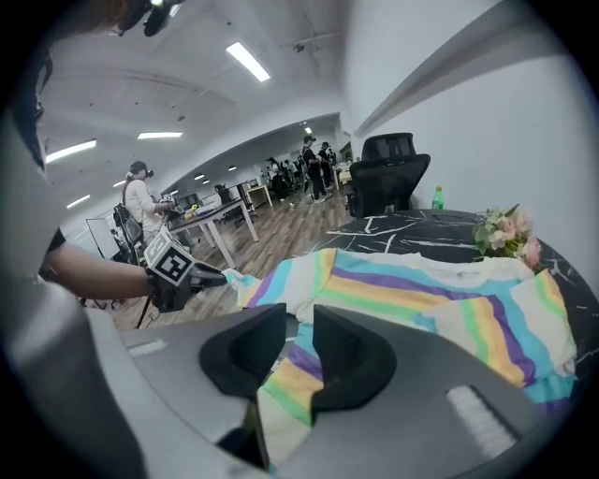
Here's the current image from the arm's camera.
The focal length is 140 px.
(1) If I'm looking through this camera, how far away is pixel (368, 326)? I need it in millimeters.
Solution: 61 millimeters
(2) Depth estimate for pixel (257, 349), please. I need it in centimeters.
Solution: 6.7 centimeters
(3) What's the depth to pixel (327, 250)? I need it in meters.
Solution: 0.305 meters
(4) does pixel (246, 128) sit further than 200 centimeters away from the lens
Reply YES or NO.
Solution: YES
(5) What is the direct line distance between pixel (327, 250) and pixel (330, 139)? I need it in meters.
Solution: 4.874 meters
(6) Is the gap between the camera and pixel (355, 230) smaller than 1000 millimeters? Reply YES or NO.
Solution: YES
